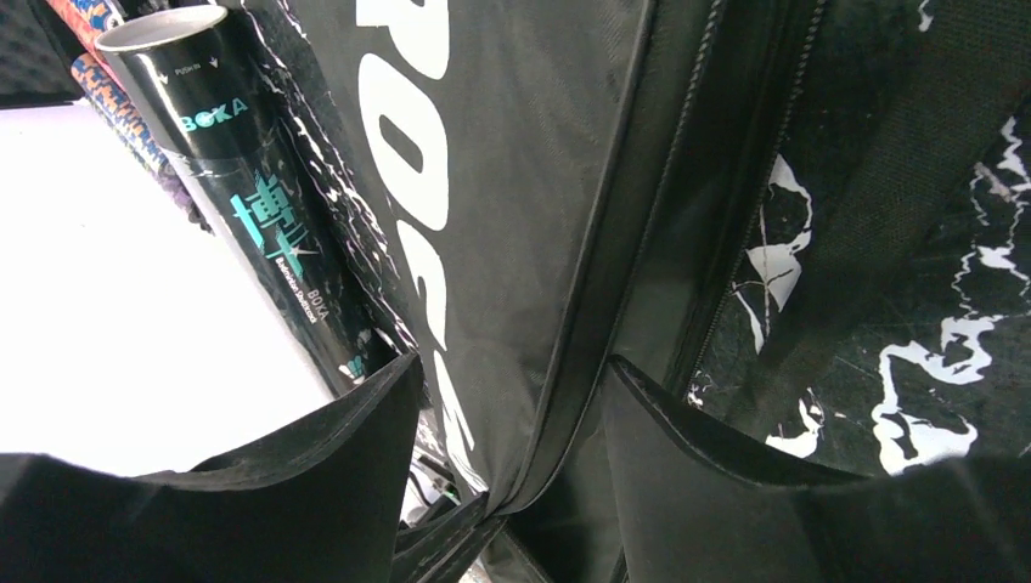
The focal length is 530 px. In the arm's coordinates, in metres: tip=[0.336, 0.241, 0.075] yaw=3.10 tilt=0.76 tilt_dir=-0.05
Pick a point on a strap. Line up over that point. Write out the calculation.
Strap: at (957, 100)
Going straight down, the gripper lands at: (536, 345)
Gap right in the image ≈ 0.055 m
Gap up in the image ≈ 0.079 m
Image right, in the arm's axes = (cos(yaw), sin(yaw)) = (cos(3.10), sin(3.10)) = (-0.999, 0.042)
Image up, in the arm's axes = (-sin(yaw), cos(yaw)) = (-0.042, -0.999)
Move = gap right × image right + gap up × image up = 0.055 × (-0.999, 0.042) + 0.079 × (-0.042, -0.999) = (-0.058, -0.077) m
Goal = tip + move = (0.336, 0.241) + (-0.058, -0.077) = (0.278, 0.164) m
Length of the move = √((-0.058)² + (-0.077)²) = 0.096 m
Already lined up (within 0.02 m)? 0.096 ≥ 0.02, so no
